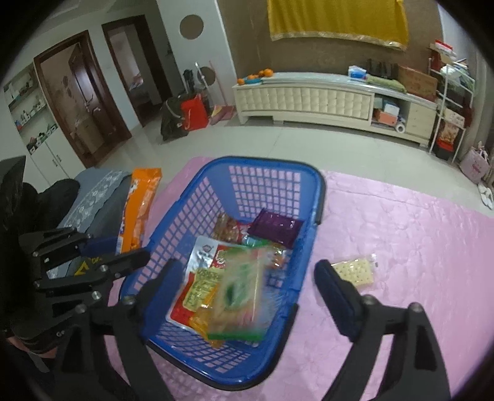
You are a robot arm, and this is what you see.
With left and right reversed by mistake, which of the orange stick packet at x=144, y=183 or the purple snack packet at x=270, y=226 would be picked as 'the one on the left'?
The purple snack packet.

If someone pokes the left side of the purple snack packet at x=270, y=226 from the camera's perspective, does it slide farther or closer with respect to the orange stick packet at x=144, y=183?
Farther.

